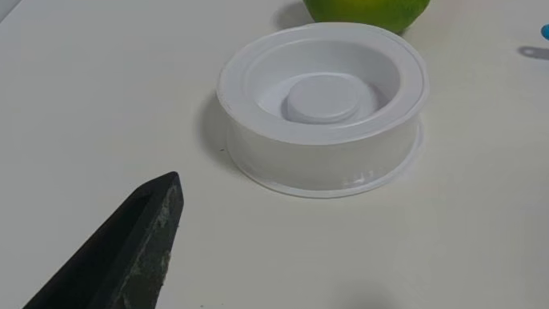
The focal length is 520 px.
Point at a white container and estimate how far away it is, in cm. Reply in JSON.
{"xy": [322, 86], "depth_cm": 27.8}
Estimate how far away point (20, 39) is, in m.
0.362
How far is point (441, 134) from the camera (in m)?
0.278
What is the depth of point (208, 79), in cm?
32.0
